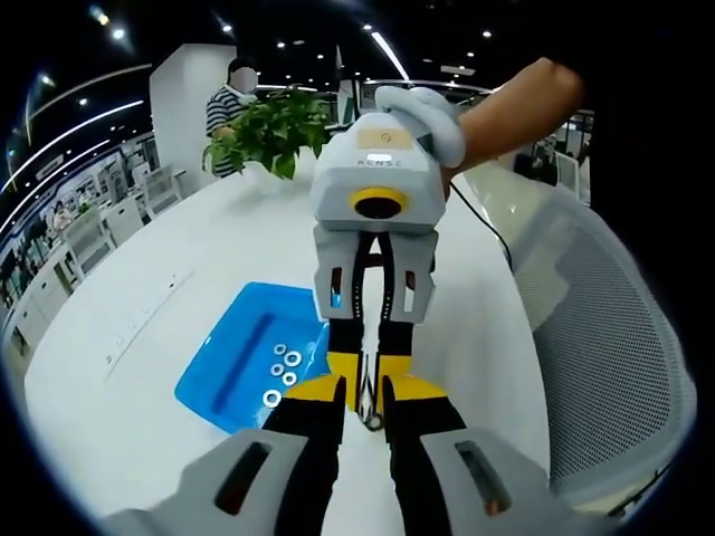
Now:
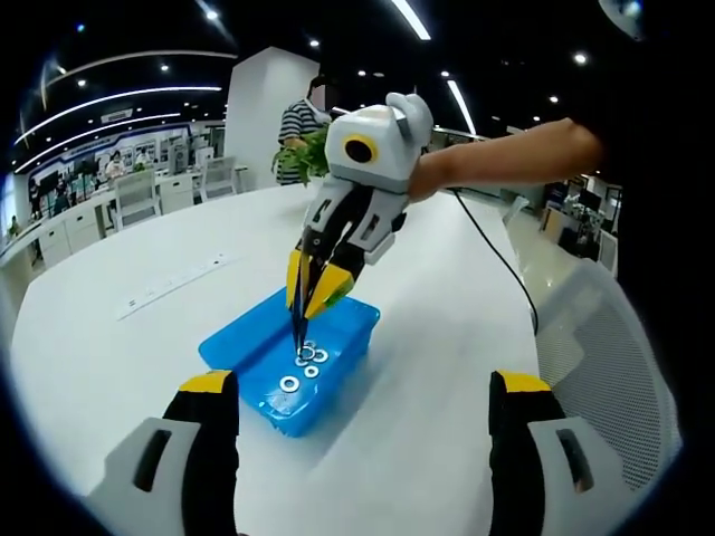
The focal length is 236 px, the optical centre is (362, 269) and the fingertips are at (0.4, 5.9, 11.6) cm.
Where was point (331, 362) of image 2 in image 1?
[306, 363]
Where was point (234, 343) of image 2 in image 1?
[206, 374]
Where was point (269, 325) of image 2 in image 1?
[237, 339]
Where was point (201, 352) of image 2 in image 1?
[178, 394]
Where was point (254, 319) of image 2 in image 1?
[217, 342]
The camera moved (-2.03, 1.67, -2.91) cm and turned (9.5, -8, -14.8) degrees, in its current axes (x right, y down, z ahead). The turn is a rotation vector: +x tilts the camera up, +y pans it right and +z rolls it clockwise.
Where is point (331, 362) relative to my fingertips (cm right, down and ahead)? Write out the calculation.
Match in image 1: (306, 363)
Lens distortion: small
Without the rotation = (306, 363) rotated by (-9.5, 8, 14.8) degrees = (308, 393)
Parallax in y = 393 - 362 = 31 px
Pixels from centre = 393 - 269 = 124 px
Depth = (focal length · move down - pixels from centre · move ahead) / parallax = (236 · 1.67 - 124 · (-2.91)) / 31 = (394.12 - (-360.84)) / 31 = 754.96 / 31 = 24.4 cm
Right of the camera ≈ -3.4 cm
Down from the camera ≈ 10.2 cm
From the fingertips = (right, down, depth) - fingertips = (-3.4, 10.2, 24.4) - (0.4, 5.9, 11.6) = (-3.8, 4.3, 12.8) cm
Between the fingers? no
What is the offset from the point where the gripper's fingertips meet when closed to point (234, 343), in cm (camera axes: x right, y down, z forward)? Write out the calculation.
Match in image 1: (206, 374)
Lens distortion: too large to triangulate
Estimated depth ≈ 21.6 cm
Right of the camera ≈ -13.7 cm
Down from the camera ≈ 7.9 cm
From the fingertips = (right, down, depth) - fingertips = (-13.7, 7.9, 21.6) - (0.4, 5.9, 11.6) = (-14.1, 2.0, 10.0) cm
Between the fingers? no
